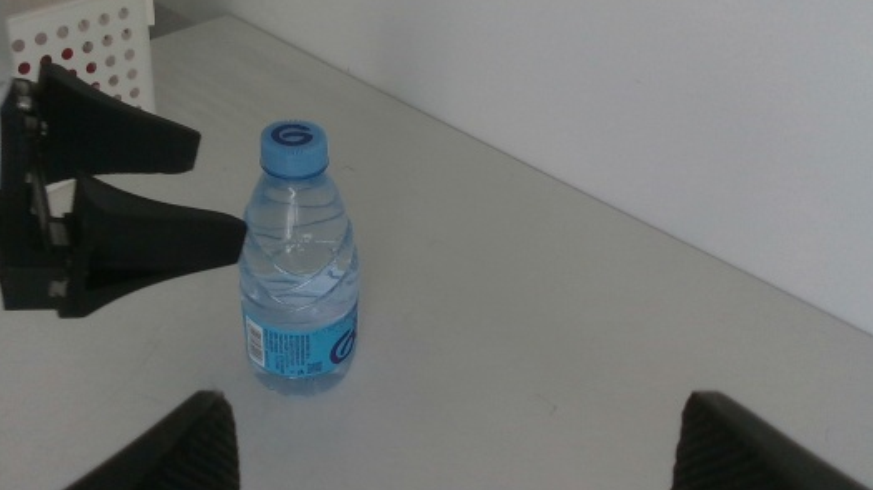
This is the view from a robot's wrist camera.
Work out how far left or right the bottle is from the claw.
left by 65 millimeters

How far does the hand have to reach forward to get level with the bottle?
about 238 millimeters

